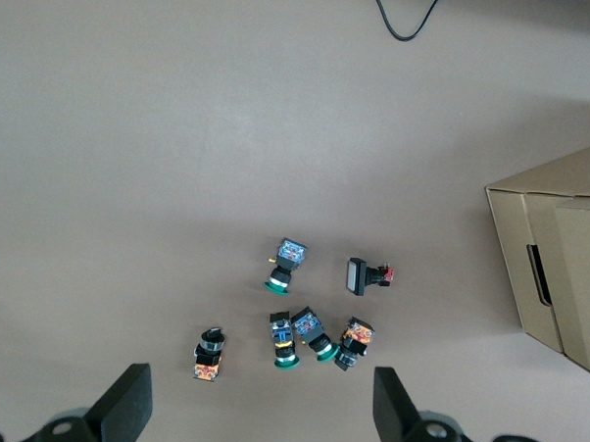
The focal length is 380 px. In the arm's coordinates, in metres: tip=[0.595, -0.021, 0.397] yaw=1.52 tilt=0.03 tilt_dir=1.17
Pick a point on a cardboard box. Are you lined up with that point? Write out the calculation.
Cardboard box: pixel (525, 200)
Where the gripper would land: (272, 242)
Offset right in the picture ≈ 0.318 m
Offset up in the picture ≈ 0.062 m
Picture right, in the arm's axes = (cos(yaw), sin(yaw)) = (cos(1.52), sin(1.52)) = (0.051, 0.999)
Picture up, in the arm's axes = (-sin(yaw), cos(yaw)) = (-0.999, 0.051)
Move = offset right * picture right + offset up * picture up = 0.318 * (0.051, 0.999) + 0.062 * (-0.999, 0.051) = (-0.046, 0.321) m
Goal = tip + move = (0.595, -0.021) + (-0.046, 0.321) = (0.549, 0.300) m
Distance to move = sqrt((-0.046)^2 + 0.321^2) = 0.324 m
Lined up (within 0.02 m)? 0.324 >= 0.02, so no
